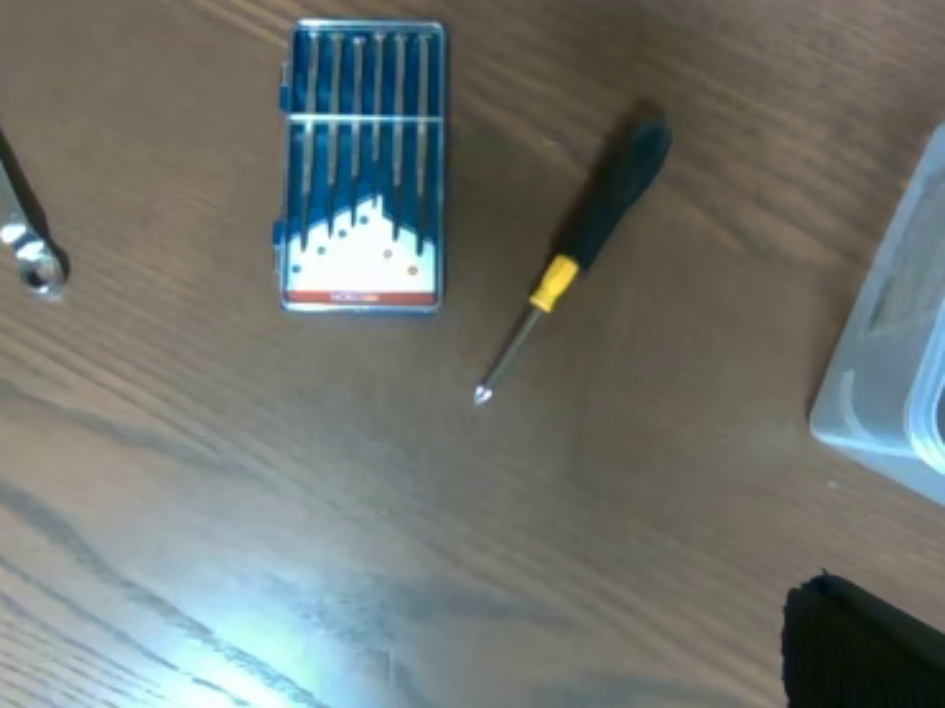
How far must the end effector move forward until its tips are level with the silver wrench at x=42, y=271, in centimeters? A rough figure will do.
27 centimeters forward.
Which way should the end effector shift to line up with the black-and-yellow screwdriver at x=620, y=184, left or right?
Right, that's it.
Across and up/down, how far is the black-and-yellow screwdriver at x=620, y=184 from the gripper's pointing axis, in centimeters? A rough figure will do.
Shift 11 centimeters right and 4 centimeters down.
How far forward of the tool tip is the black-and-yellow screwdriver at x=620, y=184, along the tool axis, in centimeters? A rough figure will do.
Something like 29 centimeters.
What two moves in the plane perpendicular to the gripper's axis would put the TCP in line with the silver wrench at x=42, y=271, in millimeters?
Move 153 millimeters left and 70 millimeters down.
